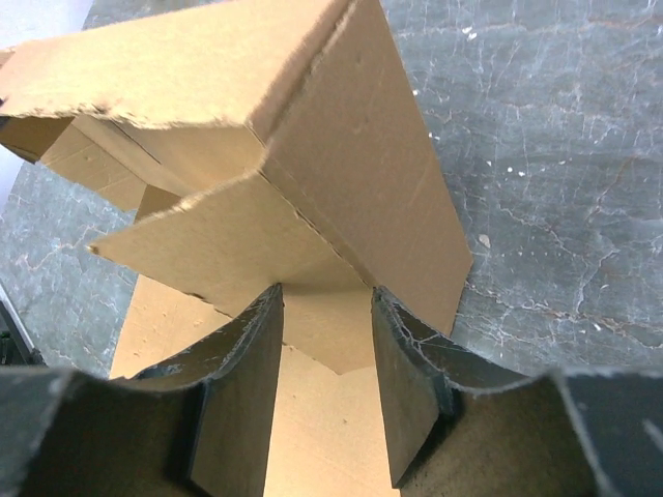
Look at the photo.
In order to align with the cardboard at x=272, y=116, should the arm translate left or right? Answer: I'd say left.
